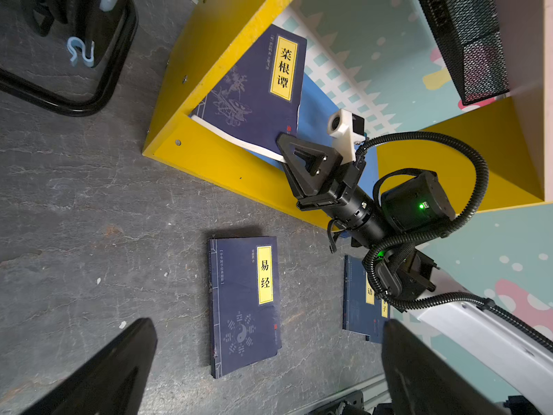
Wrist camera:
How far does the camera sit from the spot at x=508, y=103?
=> 17.8 in or so.
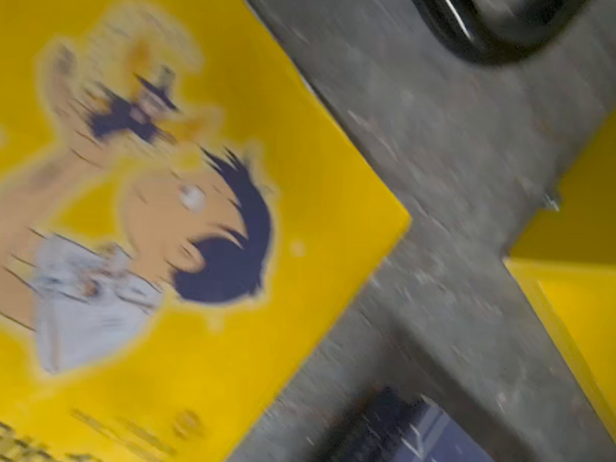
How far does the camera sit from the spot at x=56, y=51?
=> 5.7 in or so.
